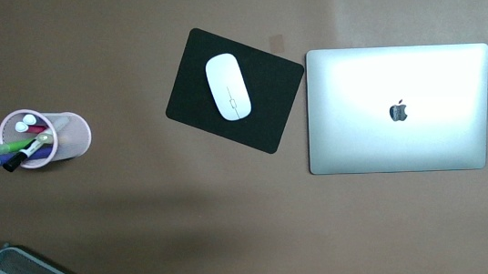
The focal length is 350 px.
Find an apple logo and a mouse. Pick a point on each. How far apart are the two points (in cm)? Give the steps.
Apple logo: pixel (397, 110), depth: about 60.1 cm
Mouse: pixel (223, 71), depth: about 59.0 cm
Offset across the image: about 30.1 cm
Depth offset = 60.1 - 59.0 = 1.1 cm
Total distance = sqrt(offset across the image^2 + depth offset^2) = sqrt(30.1^2 + 1.1^2) = 30.1 cm
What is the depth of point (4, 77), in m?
0.627
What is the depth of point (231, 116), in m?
0.605
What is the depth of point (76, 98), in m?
0.627
